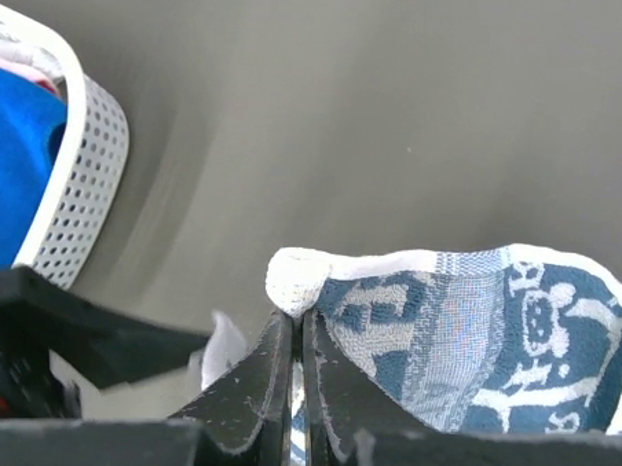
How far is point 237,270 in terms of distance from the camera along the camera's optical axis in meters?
0.400

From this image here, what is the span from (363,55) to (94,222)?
24.2cm

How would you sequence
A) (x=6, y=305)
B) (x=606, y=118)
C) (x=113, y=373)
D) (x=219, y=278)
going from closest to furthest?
(x=6, y=305) → (x=113, y=373) → (x=606, y=118) → (x=219, y=278)

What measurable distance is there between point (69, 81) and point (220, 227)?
14.3 centimetres

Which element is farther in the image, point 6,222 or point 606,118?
point 6,222

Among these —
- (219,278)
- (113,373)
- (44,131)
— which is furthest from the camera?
(219,278)

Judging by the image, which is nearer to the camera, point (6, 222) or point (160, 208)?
point (6, 222)

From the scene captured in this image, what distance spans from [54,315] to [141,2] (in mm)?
315

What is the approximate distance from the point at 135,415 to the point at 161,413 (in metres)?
0.025

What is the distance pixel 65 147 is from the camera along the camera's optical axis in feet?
1.172

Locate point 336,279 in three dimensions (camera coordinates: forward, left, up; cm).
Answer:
(13.5, -0.6, -1.2)

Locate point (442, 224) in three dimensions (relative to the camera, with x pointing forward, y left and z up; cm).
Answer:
(35.2, -8.6, 0.5)

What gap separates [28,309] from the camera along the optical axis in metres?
0.241

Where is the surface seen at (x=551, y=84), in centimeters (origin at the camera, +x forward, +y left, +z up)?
(33.8, -15.1, 9.3)

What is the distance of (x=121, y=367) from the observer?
29.1 cm

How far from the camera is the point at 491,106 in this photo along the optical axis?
1.146 ft

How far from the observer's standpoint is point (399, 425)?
0.073 m

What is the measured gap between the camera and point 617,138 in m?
0.322

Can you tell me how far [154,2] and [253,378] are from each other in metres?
0.438

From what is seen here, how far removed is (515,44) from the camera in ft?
1.143

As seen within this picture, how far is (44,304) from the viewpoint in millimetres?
245

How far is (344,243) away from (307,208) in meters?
0.038
